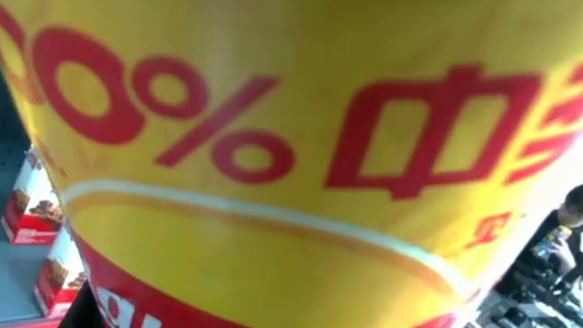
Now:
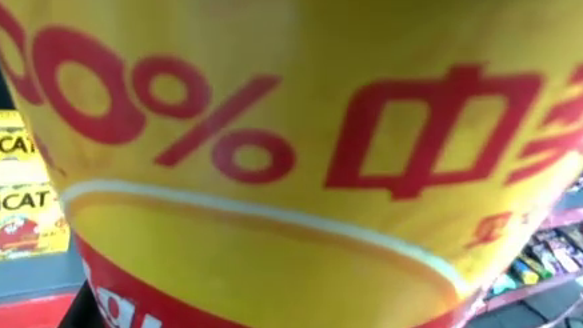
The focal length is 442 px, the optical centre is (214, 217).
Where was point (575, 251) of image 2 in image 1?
hidden
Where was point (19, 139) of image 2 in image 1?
out of view
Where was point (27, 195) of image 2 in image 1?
out of view
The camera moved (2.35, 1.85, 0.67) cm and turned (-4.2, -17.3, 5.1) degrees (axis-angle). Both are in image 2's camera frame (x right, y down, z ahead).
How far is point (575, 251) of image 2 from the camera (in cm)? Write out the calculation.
Match in image 1: hidden, so can't triangulate
Depth ≈ 160.9 cm
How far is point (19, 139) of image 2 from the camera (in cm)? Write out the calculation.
Match in image 1: out of view, so can't triangulate
Depth ≈ 47.8 cm
